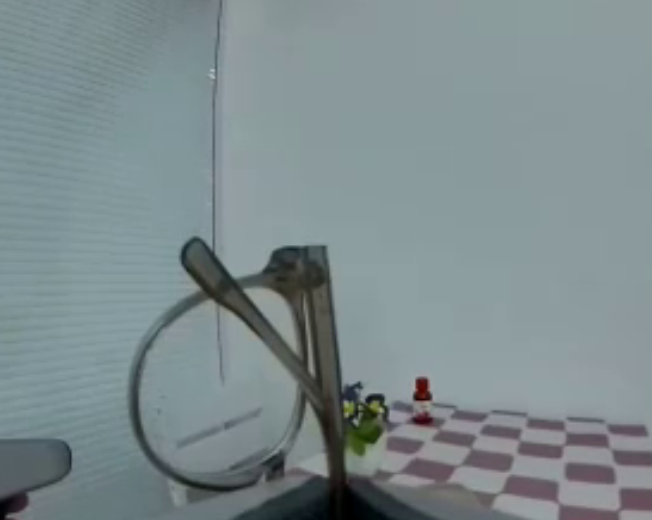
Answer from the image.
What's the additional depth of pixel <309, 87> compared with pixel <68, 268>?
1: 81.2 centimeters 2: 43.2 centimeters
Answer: 2
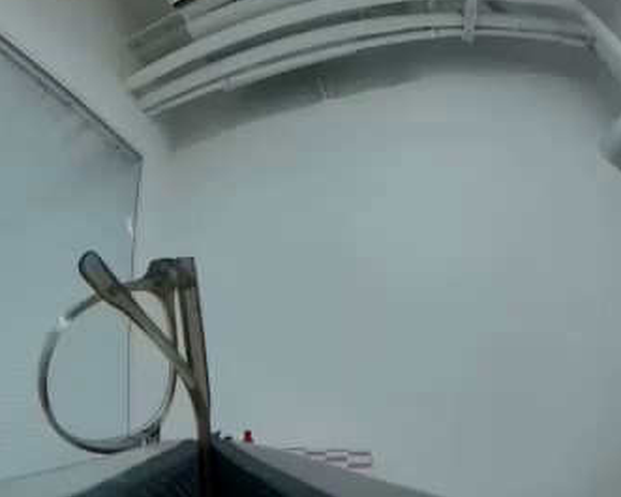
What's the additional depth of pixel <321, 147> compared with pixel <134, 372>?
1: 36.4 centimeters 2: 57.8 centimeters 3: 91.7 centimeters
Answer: 2
